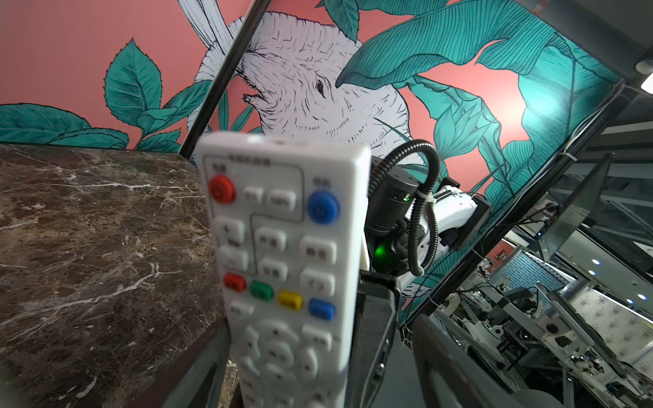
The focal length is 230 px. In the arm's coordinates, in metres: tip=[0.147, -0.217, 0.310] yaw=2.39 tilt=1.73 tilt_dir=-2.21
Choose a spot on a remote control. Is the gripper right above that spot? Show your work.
Remote control: pixel (286, 189)
Going straight down, the gripper lands: below the image
Offset right in the image ≈ -0.040 m
Offset up in the image ≈ -0.018 m (measured in the arm's xy plane; from this camera angle, the point appears above the landing spot)
Image right, in the arm's axes = (cos(yaw), sin(yaw)) = (cos(2.39), sin(2.39)) = (-0.731, 0.683)
Image up, in the arm's axes = (-sin(yaw), cos(yaw)) = (-0.683, -0.731)
Move = offset right × image right + offset up × image up = -0.040 × (-0.731, 0.683) + (-0.018) × (-0.683, -0.731) = (0.042, -0.014) m
New position = tip + move = (0.147, -0.217) + (0.042, -0.014) = (0.189, -0.231) m
Length of the move = √(0.042² + (-0.014)²) = 0.044 m
Lined up (within 0.02 m)? 0.044 ≥ 0.02, so no
